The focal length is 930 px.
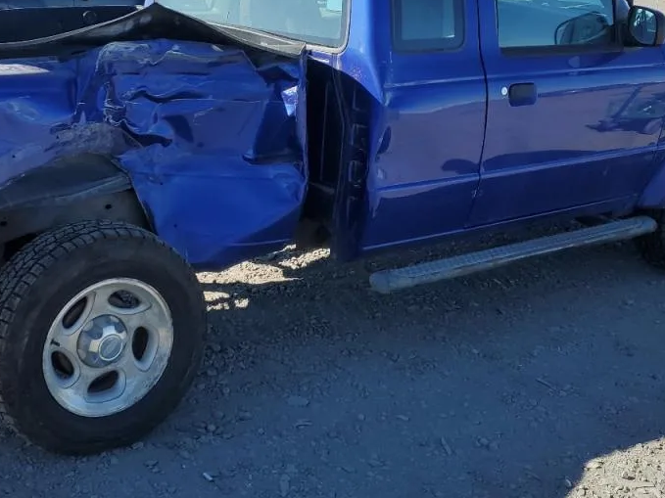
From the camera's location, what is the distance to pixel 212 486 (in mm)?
3350

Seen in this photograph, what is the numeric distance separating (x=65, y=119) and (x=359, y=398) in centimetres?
176

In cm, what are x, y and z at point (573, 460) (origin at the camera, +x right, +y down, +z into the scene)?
(91, 81, 374)

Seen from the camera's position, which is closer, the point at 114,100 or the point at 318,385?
the point at 114,100

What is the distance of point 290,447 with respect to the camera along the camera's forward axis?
3.64 m

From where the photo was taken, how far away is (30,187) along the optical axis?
333 cm

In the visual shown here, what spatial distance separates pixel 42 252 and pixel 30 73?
2.04 ft

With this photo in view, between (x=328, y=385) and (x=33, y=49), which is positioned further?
(x=328, y=385)

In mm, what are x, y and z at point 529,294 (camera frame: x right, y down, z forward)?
(1071, 247, 5291)

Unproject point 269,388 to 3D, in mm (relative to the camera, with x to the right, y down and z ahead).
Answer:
(-274, 602, 4031)

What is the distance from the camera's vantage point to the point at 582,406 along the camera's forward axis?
416cm

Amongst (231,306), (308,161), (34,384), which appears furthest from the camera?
(231,306)

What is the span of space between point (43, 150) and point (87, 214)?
20.0 inches

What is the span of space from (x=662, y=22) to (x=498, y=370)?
1.94m

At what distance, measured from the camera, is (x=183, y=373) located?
355 cm

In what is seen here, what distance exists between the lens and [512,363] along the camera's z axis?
4.50 metres

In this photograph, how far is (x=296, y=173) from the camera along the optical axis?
12.6ft

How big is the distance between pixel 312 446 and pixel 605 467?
111cm

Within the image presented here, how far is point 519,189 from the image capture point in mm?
4630

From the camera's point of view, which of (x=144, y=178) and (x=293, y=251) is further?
(x=293, y=251)

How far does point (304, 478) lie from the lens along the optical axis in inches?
136

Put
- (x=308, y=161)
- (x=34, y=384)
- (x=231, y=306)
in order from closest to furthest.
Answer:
(x=34, y=384)
(x=308, y=161)
(x=231, y=306)

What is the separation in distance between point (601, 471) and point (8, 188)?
96.6 inches
